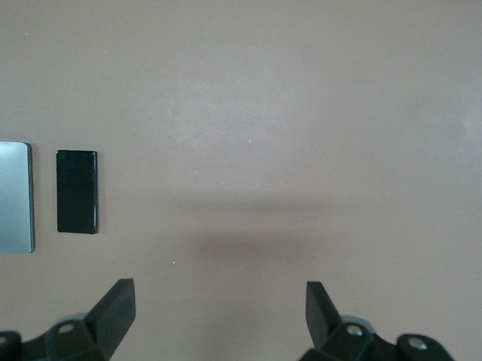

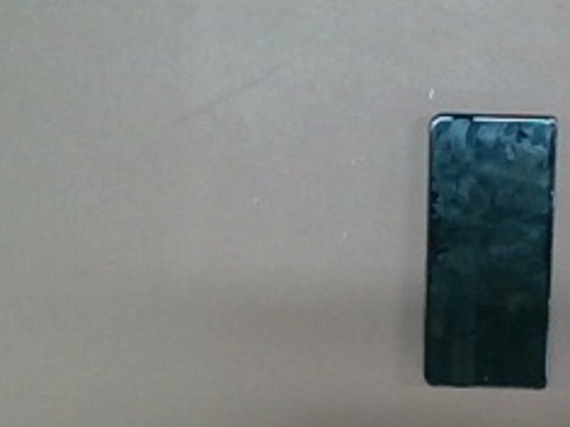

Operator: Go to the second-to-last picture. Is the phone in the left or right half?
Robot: left
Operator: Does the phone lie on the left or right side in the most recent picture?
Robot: right
